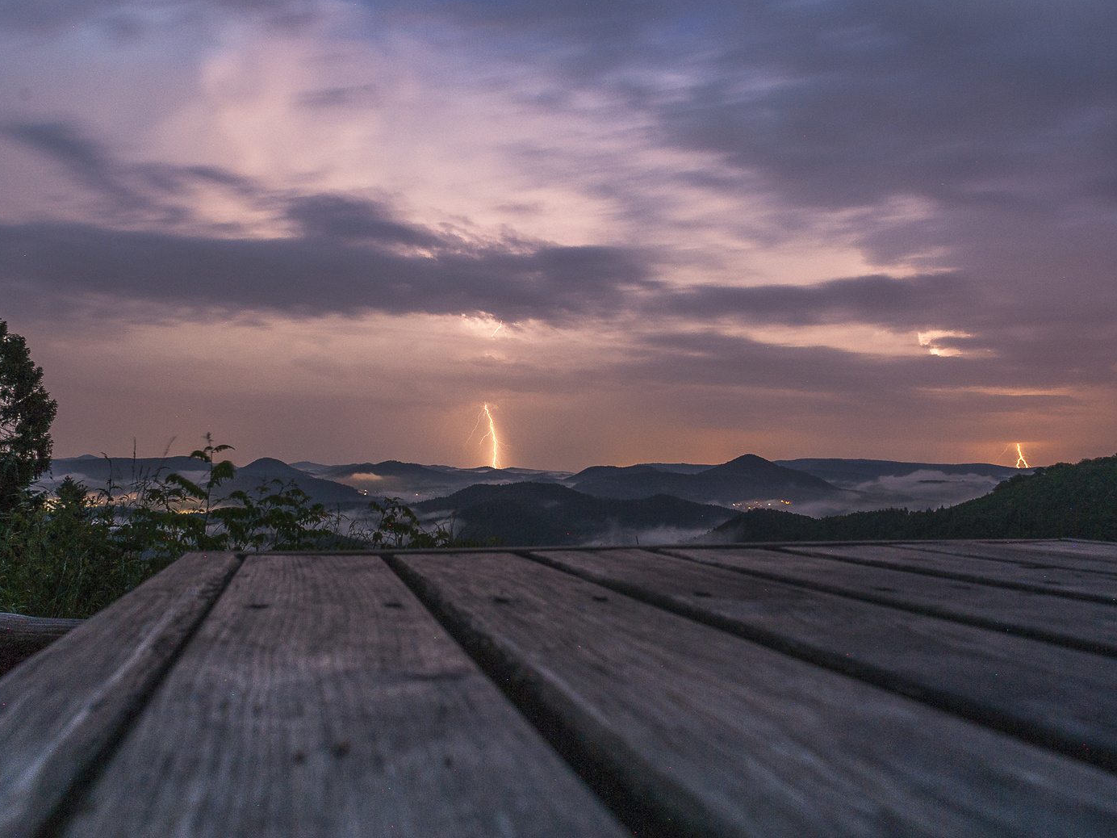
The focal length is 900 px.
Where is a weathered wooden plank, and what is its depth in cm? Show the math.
Location: (332, 723)
Edges: (145, 714), (591, 794)
Size in the image = √((591 − 145)² + (794 − 714)²) = 453 px
Physical size ≈ 14.5 cm
Distance from the camera = focal length × physical size ÷ size in the image = 900 × 14.5 ÷ 453 = 28.8 cm
